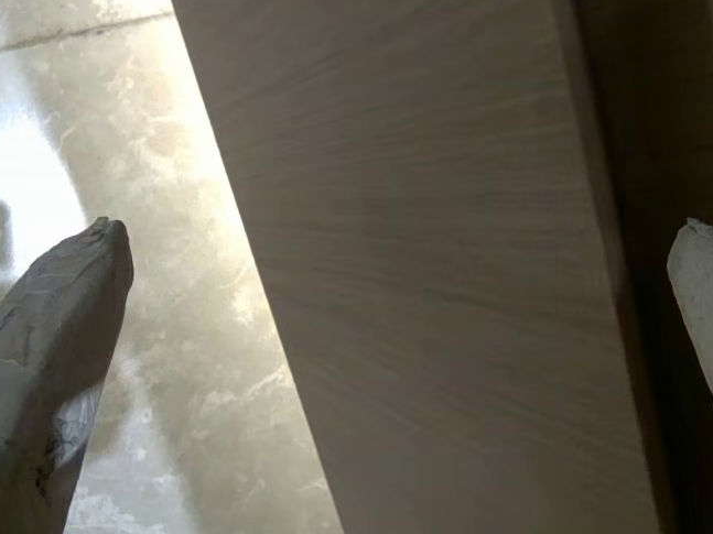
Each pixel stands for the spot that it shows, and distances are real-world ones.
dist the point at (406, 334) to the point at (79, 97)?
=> 16.9 inches
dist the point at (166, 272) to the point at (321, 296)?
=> 13.1 inches
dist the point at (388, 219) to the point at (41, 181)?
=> 16.6 inches
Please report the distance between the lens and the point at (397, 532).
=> 12.2 inches
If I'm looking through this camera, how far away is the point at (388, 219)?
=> 8.6 inches
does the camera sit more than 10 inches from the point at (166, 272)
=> Yes
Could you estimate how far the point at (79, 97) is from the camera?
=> 22.0 inches
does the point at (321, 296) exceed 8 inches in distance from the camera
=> Yes
